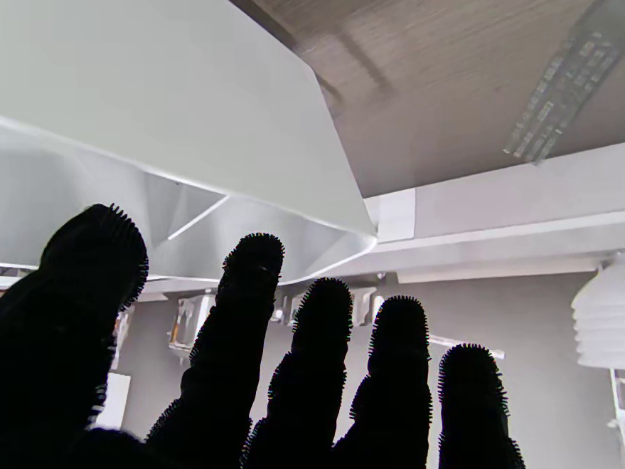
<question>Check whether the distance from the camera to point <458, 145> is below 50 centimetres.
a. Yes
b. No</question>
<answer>a</answer>
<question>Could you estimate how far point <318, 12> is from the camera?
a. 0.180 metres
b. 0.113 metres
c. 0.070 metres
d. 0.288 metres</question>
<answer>a</answer>
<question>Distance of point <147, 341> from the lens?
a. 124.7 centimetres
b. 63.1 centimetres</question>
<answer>b</answer>
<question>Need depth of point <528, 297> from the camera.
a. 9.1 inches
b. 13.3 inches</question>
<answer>b</answer>
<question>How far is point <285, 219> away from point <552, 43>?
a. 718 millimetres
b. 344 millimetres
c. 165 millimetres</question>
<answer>c</answer>
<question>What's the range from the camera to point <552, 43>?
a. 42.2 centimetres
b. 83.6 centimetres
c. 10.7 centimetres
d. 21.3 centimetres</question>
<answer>d</answer>
